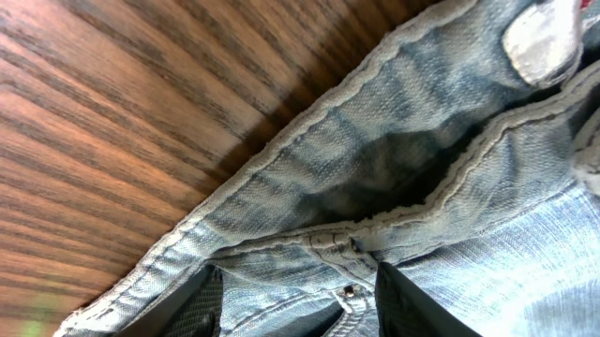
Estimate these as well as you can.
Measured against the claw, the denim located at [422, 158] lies right.
